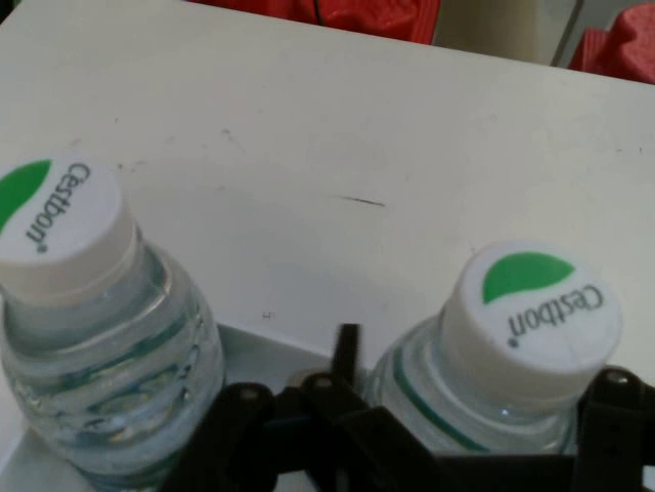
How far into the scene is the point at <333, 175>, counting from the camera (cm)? roughly 39.5 centimetres
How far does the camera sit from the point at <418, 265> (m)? roughly 0.357 metres
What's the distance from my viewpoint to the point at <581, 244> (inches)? roughly 14.7 inches
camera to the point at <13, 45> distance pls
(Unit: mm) roughly 453 millimetres
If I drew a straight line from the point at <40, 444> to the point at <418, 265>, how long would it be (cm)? roughly 21.3 centimetres
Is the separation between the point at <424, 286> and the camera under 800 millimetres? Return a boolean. true
